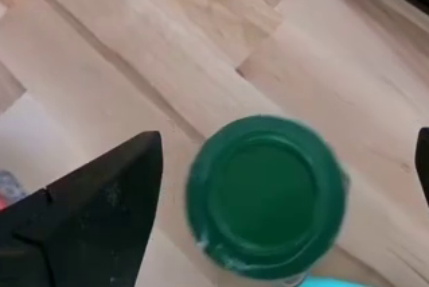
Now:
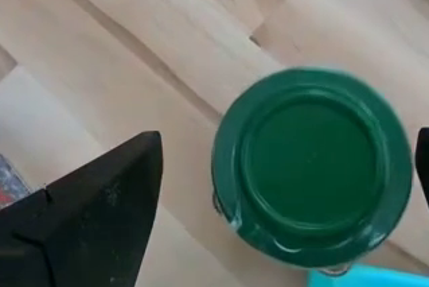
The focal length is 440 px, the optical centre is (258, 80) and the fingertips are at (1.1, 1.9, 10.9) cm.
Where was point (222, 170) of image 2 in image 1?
[194, 197]
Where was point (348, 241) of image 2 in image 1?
[293, 260]
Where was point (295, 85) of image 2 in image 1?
[259, 130]
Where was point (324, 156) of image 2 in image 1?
[277, 190]
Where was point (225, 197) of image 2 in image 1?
[194, 221]
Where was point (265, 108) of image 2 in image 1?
[233, 146]
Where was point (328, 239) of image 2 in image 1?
[276, 257]
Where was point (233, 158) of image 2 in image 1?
[204, 187]
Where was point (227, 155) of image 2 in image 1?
[200, 184]
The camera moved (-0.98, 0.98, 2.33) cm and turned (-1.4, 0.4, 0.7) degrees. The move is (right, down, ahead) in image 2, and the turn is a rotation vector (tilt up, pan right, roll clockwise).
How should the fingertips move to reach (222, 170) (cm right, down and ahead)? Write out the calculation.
Match in image 1: (194, 197)
Lens distortion: small
Without the rotation = (194, 197) rotated by (1.4, -0.4, -0.7) degrees = (193, 186)
Disparity in x = 193 - 222 = -29 px
Pixels from centre = 193 - 258 = -65 px
Depth = (focal length * move right - pixels from centre * move ahead) / disparity = (440 * (-0.98) - (-65) * 2.33) / (-29) = (-431.2 - (-151.45)) / (-29) = -279.75 / (-29) = 9.6 cm
Right of the camera = (x - centre x) * depth / focal length = (222 - 258) * 9.6 / 440 = -0.8 cm
Down from the camera = (y - centre y) * depth / focal length = (170 - 80) * 9.6 / 440 = 2.0 cm
Offset = (right, down, depth) - fingertips = (-0.8, 2.0, 9.6) - (1.1, 1.9, 10.9) = (-1.9, 0.1, -1.3) cm
Would the fingertips close on that exact spot? yes
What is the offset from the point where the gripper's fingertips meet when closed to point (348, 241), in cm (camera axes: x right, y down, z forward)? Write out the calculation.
Match in image 1: (293, 260)
Lens distortion: small
Without the rotation = (293, 260) rotated by (1.4, -0.4, -0.7) degrees = (292, 247)
Disparity in x = 292 - 348 = -56 px
Pixels from centre = 292 - 258 = 34 px
Depth = (focal length * move right - pixels from centre * move ahead) / disparity = (440 * (-0.98) - 34 * 2.33) / (-56) = (-431.2 - 79.22) / (-56) = -510.42 / (-56) = 9.1 cm
Right of the camera = (x - centre x) * depth / focal length = (348 - 258) * 9.1 / 440 = 1.9 cm
Down from the camera = (y - centre y) * depth / focal length = (241 - 80) * 9.1 / 440 = 3.3 cm
Offset = (right, down, depth) - fingertips = (1.9, 3.3, 9.1) - (1.1, 1.9, 10.9) = (0.8, 1.4, -1.8) cm
Would the fingertips close on that exact spot? yes
